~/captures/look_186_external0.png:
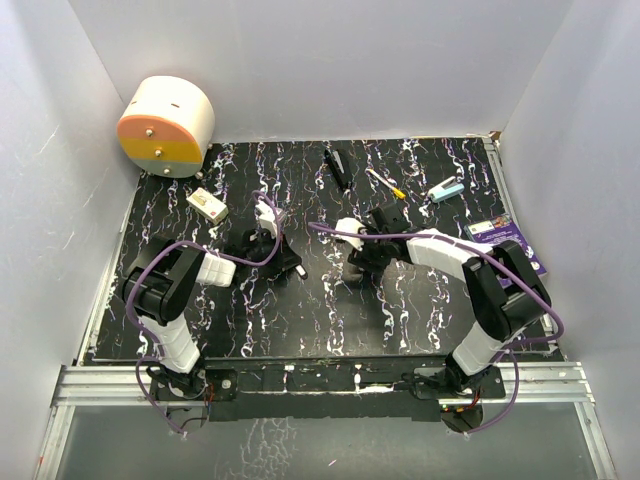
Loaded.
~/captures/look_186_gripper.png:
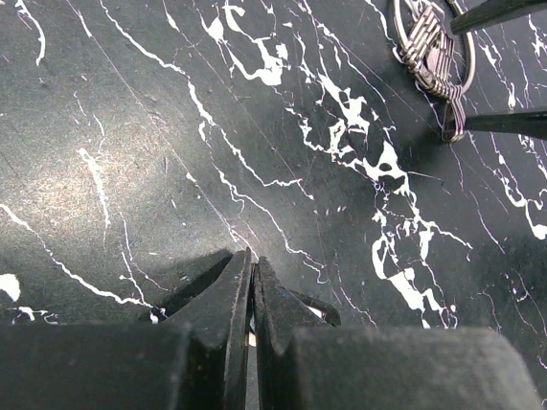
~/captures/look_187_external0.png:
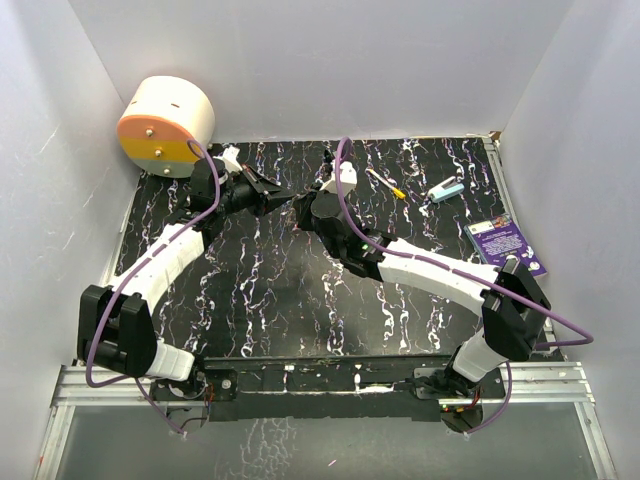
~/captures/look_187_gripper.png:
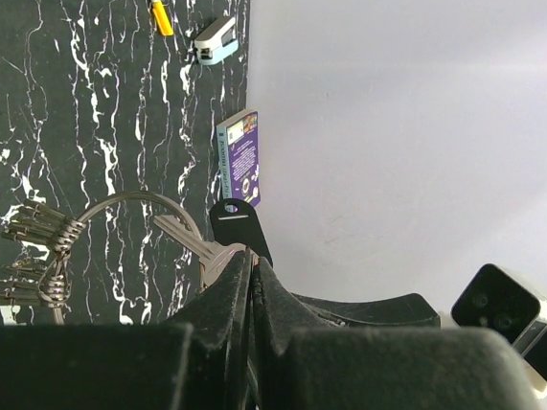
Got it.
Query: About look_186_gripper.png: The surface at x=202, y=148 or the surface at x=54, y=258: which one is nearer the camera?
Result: the surface at x=54, y=258
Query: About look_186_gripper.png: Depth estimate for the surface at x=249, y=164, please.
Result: roughly 16.0 centimetres
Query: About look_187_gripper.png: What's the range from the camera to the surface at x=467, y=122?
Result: roughly 67.8 centimetres
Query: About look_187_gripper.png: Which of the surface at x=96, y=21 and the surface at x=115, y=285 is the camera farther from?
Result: the surface at x=115, y=285
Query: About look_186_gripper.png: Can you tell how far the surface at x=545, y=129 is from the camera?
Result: roughly 19.9 centimetres
